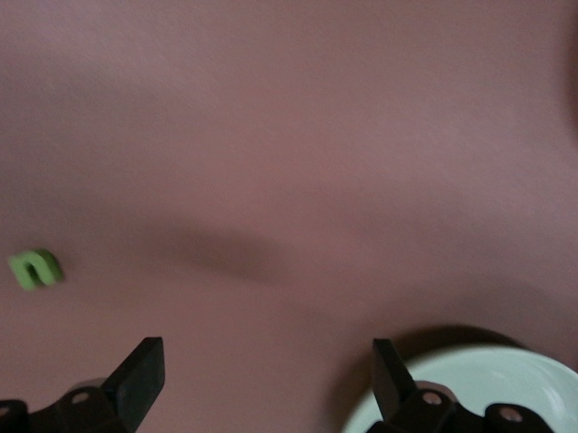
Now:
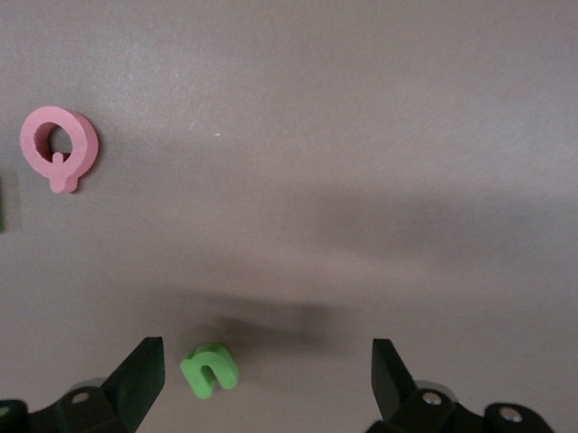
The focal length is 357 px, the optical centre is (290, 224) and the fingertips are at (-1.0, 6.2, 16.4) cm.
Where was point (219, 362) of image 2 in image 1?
[41, 263]
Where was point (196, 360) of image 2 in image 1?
[21, 258]
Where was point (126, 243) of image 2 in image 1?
out of view
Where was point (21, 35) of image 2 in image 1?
out of view
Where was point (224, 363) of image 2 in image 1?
[45, 265]
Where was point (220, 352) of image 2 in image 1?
[44, 256]
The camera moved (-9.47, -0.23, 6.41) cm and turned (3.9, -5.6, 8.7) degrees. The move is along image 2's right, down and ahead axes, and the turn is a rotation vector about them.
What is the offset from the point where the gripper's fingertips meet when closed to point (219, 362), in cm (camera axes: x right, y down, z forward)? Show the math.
Match in image 1: (41, 263)
Lens distortion: small
With the camera's turn undone = (41, 263) rotated by (-3.9, 5.6, -8.7) degrees = (97, 318)
Disparity in x = 97 - 219 = -122 px
Pixels from centre = 97 - 290 = -193 px
Depth = (focal length * move right - pixels from centre * move ahead) / disparity = (357 * (-9.47) - (-193) * 6.41) / (-122) = (-3380.79 - (-1237.13)) / (-122) = -2143.66 / (-122) = 17.6 cm
Right of the camera = (x - centre x) * depth / focal length = (219 - 290) * 17.6 / 357 = -3.5 cm
Down from the camera = (y - centre y) * depth / focal length = (362 - 224) * 17.6 / 357 = 6.8 cm
Offset = (right, down, depth) - fingertips = (-3.5, 6.8, 17.6) - (-1.0, 6.2, 16.4) = (-2.5, 0.6, 1.2) cm
Is that point where the fingertips would close? maybe
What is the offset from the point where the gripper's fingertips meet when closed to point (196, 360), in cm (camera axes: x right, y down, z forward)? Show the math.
Match in image 1: (21, 258)
Lens distortion: small
With the camera's turn undone = (21, 258) rotated by (-3.9, 5.6, -8.7) degrees = (79, 315)
Disparity in x = 79 - 196 = -117 px
Pixels from centre = 79 - 290 = -211 px
Depth = (focal length * move right - pixels from centre * move ahead) / disparity = (357 * (-9.47) - (-211) * 6.41) / (-117) = (-3380.79 - (-1352.51)) / (-117) = -2028.28 / (-117) = 17.3 cm
Right of the camera = (x - centre x) * depth / focal length = (196 - 290) * 17.3 / 357 = -4.6 cm
Down from the camera = (y - centre y) * depth / focal length = (360 - 224) * 17.3 / 357 = 6.6 cm
Offset = (right, down, depth) - fingertips = (-4.6, 6.6, 17.3) - (-1.0, 6.2, 16.4) = (-3.6, 0.4, 0.9) cm
Is that point where the fingertips would close? maybe
